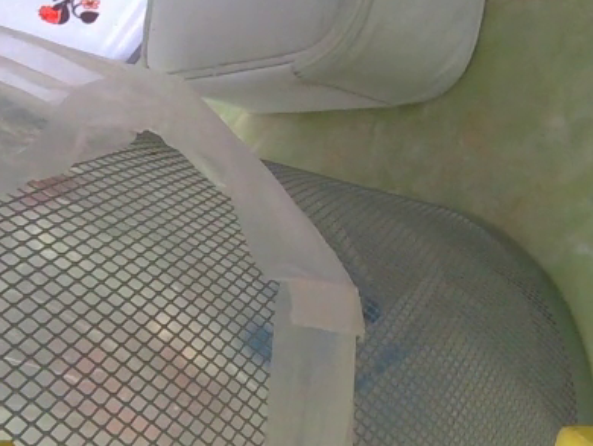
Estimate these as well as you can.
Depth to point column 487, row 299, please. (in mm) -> 245 mm
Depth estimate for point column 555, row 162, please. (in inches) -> 11.5 in
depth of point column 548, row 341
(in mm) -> 259 mm
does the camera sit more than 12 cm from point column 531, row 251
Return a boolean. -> true
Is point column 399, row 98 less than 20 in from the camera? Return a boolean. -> true
